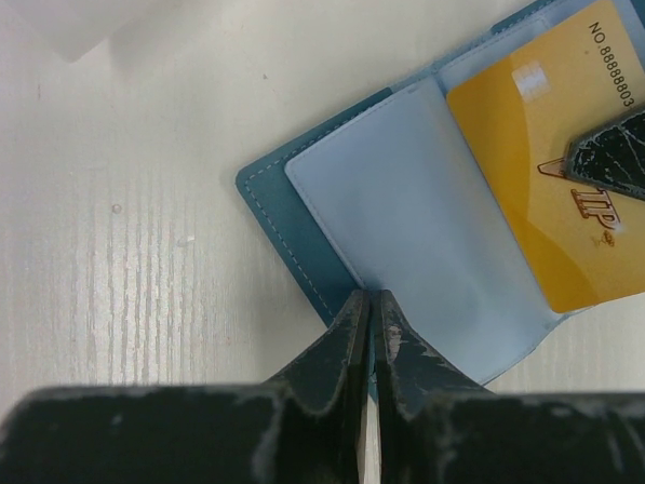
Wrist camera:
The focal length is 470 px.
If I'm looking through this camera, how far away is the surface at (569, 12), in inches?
5.9 inches.
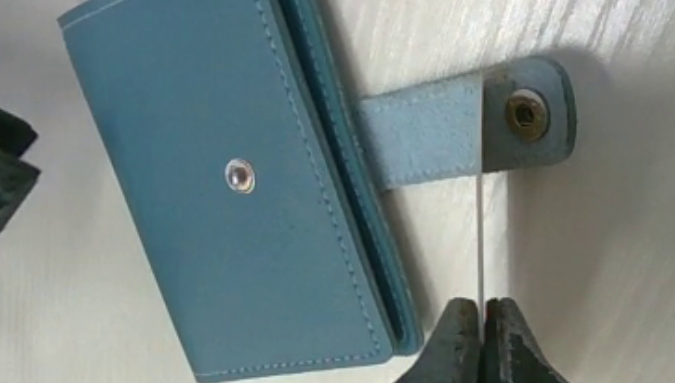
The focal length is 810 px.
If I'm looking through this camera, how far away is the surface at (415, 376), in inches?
4.0 inches.
